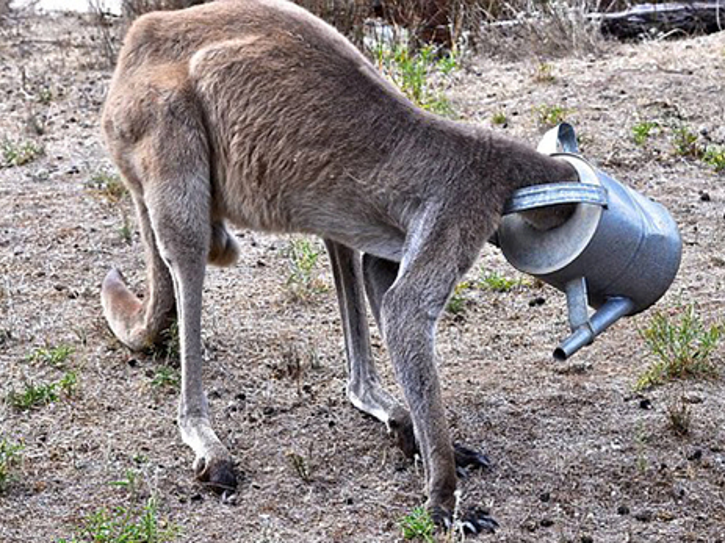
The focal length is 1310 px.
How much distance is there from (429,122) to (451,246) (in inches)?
18.4

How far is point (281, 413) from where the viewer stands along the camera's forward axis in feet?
16.6

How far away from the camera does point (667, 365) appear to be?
16.8ft

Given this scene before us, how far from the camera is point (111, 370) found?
5.35 m

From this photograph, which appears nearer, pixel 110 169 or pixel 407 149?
pixel 407 149

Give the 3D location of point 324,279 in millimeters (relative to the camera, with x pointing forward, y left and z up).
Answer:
(6275, 179, -37)

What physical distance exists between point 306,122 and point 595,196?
103 cm

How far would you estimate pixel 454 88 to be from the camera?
27.4 feet

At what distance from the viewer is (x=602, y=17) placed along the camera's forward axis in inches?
361

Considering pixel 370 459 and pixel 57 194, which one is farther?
pixel 57 194

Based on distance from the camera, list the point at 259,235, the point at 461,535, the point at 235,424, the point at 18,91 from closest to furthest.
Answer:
1. the point at 461,535
2. the point at 235,424
3. the point at 259,235
4. the point at 18,91

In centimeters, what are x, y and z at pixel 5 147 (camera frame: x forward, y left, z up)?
(764, 207, 72)

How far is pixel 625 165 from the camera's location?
23.4ft

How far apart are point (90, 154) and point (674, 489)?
4.51 meters

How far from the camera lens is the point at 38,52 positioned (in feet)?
32.5

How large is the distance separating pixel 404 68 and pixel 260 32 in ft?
9.55

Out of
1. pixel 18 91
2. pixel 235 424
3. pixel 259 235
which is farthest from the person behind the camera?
pixel 18 91

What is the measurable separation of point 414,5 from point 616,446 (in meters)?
5.18

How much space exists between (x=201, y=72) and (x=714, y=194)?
3.29 metres

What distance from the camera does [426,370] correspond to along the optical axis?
13.6 ft

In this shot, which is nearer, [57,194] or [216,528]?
[216,528]

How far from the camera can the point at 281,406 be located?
512 centimetres

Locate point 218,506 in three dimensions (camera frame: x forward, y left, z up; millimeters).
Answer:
(4422, 484, -790)
